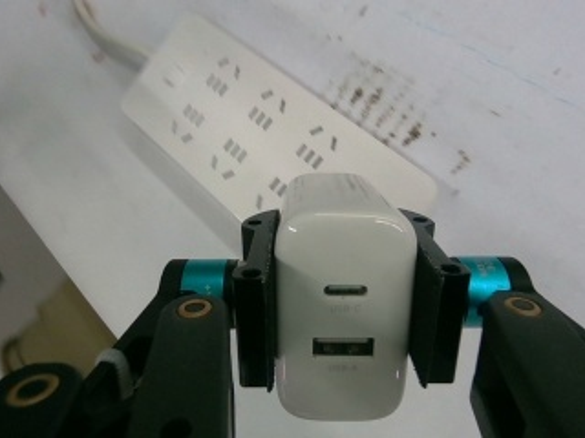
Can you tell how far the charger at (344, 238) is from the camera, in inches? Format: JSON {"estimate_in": 3.2}
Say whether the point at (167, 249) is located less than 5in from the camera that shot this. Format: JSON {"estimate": false}
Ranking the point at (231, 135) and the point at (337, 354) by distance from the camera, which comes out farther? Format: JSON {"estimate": "point at (231, 135)"}
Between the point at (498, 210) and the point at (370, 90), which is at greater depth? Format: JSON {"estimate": "point at (370, 90)"}
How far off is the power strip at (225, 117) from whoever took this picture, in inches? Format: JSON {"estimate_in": 10.0}
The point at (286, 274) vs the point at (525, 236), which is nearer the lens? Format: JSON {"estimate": "point at (286, 274)"}
